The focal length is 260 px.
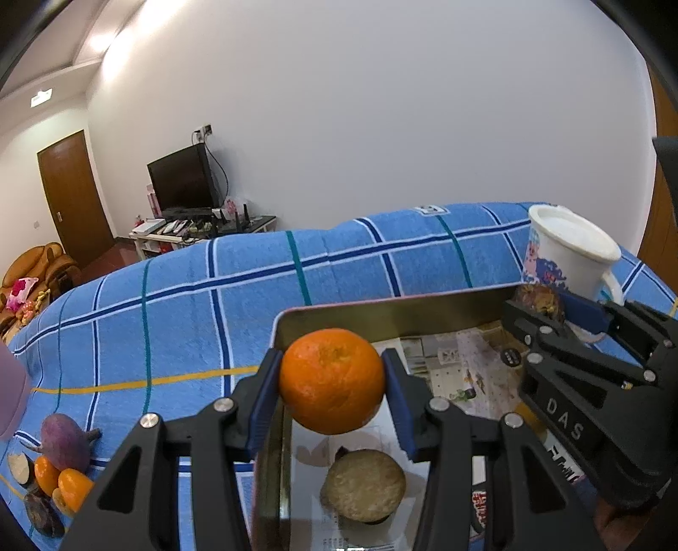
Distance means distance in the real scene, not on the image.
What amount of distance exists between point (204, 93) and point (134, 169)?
1.448m

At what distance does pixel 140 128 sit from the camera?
152.4cm

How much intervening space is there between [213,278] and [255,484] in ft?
0.582

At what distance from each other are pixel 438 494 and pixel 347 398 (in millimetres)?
53

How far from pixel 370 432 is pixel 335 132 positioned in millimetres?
1216

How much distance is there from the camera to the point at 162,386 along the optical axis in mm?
171

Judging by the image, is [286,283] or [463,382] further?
[286,283]

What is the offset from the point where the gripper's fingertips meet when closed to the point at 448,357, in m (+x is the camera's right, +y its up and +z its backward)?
(0.088, -0.016, -0.047)

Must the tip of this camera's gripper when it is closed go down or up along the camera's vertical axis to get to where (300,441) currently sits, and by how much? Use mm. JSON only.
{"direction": "down", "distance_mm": 57}

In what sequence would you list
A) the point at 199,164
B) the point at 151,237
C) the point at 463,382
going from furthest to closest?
the point at 151,237, the point at 199,164, the point at 463,382

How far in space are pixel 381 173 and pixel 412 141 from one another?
215mm

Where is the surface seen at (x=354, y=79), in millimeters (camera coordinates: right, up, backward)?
(98, 914, -851)

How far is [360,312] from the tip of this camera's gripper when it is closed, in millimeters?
51

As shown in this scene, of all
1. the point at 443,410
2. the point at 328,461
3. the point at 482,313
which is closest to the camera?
the point at 443,410

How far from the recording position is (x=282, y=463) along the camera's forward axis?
121 millimetres

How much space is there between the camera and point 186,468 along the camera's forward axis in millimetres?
118

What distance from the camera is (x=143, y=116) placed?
1.429m

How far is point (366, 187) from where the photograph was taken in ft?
3.763

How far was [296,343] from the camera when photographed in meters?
0.109

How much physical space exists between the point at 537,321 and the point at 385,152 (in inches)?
43.47

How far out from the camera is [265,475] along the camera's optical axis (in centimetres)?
9.2

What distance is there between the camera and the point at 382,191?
1.122 metres

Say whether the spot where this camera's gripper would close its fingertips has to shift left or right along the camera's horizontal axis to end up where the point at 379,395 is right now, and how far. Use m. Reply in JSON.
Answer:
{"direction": "right", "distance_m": 0.019}

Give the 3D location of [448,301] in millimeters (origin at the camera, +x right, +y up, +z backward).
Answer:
(83, -8, -172)

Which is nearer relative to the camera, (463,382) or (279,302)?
(463,382)

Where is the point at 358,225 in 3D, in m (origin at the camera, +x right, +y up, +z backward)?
(0.025, 0.062, -0.242)

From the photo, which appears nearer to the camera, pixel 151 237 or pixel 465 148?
pixel 465 148
